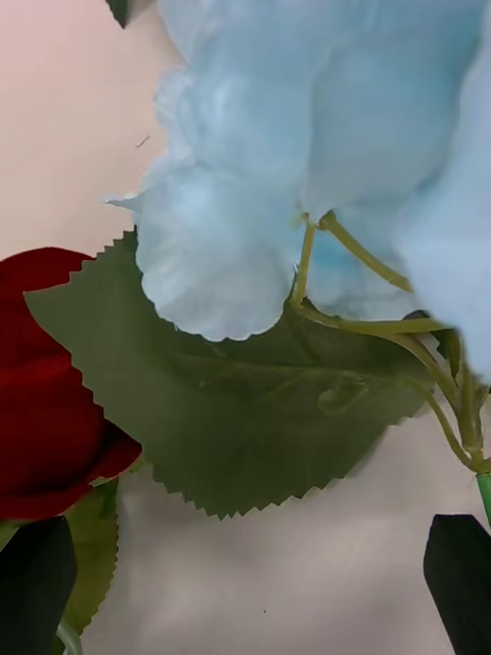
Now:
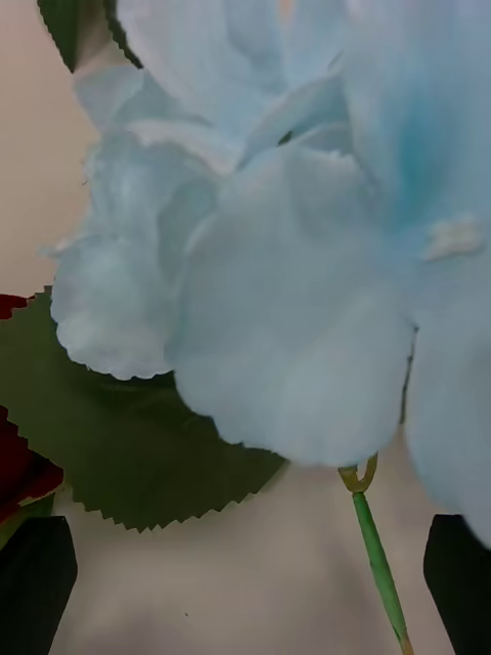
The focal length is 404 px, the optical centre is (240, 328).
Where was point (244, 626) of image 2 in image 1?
[330, 626]
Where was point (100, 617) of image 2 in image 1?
[170, 611]
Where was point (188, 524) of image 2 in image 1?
[267, 512]
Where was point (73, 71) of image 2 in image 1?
[124, 26]
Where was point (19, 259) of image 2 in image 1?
[74, 231]
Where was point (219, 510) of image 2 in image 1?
[300, 496]
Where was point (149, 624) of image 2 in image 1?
[223, 621]
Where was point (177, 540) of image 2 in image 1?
[252, 530]
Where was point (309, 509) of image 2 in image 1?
[403, 495]
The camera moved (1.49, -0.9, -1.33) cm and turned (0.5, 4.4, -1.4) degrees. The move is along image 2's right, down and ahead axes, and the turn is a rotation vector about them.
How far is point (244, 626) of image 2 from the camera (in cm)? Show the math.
Match in image 1: (330, 626)
Lens distortion: small
Corrected for the turn = (330, 626) rotated by (-0.5, -4.4, 1.4) degrees = (291, 629)
Parallax in x = 291 − 244 = 47 px
Pixels from centre = 291 − 240 = 51 px
Depth = (focal length × move right − pixels from centre × move ahead) ÷ parallax = (404 × 1.49 − 51 × (-1.33)) ÷ 47 = (601.96 − (-67.83)) ÷ 47 = 669.79 ÷ 47 = 14.3 cm
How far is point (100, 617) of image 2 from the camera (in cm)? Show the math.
Match in image 1: (170, 611)
Lens distortion: small
Corrected for the turn = (170, 611) rotated by (-0.5, -4.4, 1.4) degrees = (130, 619)
Parallax in x = 130 − 100 = 30 px
Pixels from centre = 130 − 240 = -110 px
Depth = (focal length × move right − pixels from centre × move ahead) ÷ parallax = (404 × 1.49 − (-110) × (-1.33)) ÷ 30 = (601.96 − 146.3) ÷ 30 = 455.66 ÷ 30 = 15.2 cm
